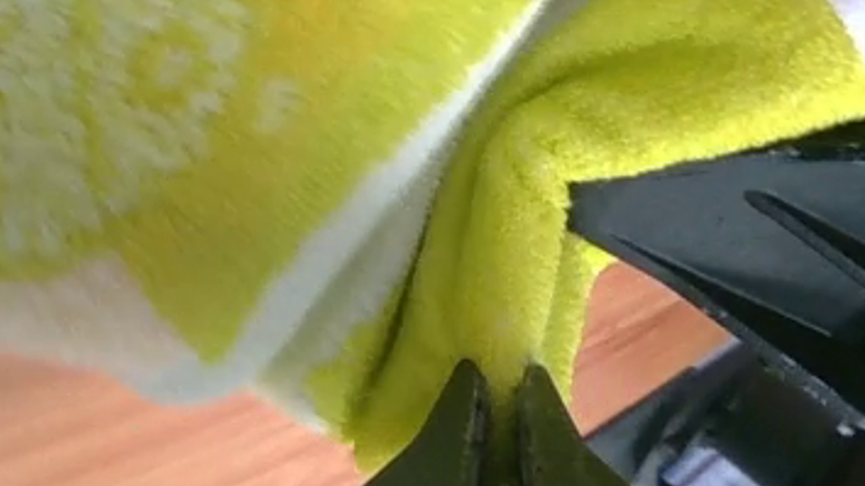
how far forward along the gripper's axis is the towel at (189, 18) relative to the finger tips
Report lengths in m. Approx. 0.008 meters.
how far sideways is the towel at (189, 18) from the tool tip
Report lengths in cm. Left by 3.5 centimeters.
